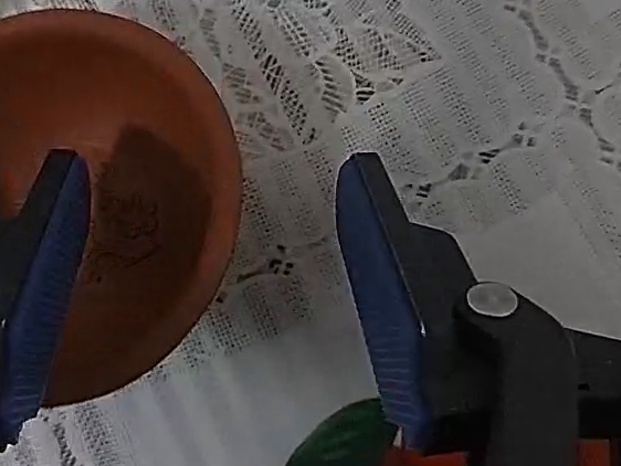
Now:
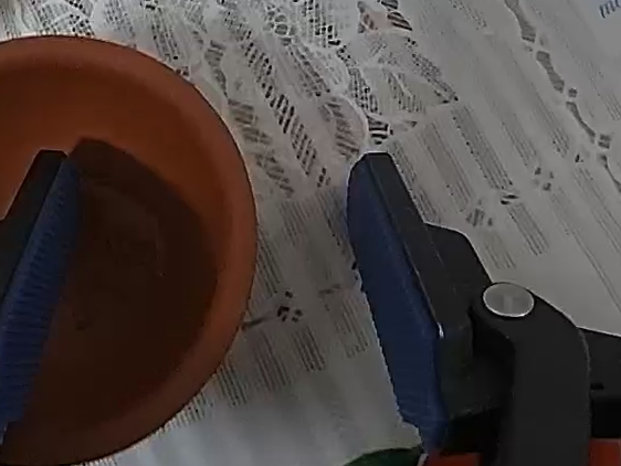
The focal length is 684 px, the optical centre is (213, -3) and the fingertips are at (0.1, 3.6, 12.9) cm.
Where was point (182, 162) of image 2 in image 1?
[177, 126]
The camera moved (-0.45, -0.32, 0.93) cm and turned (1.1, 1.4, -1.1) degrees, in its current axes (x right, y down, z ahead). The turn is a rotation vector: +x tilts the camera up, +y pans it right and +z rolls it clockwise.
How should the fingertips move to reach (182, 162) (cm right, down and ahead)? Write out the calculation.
Match in image 1: (177, 126)
Lens distortion: too large to triangulate
Depth ≈ 10.5 cm
Right of the camera = (x - centre x) × depth / focal length = (182 - 213) × 10.5 / 684 = -0.5 cm
Down from the camera = (y - centre y) × depth / focal length = (162 - (-3)) × 10.5 / 684 = 2.5 cm
From the fingertips = (right, down, depth) - fingertips = (-0.5, 2.5, 10.5) - (0.1, 3.6, 12.9) = (-0.6, -1.1, -2.4) cm
If I closed now, would that point be between the fingertips? maybe
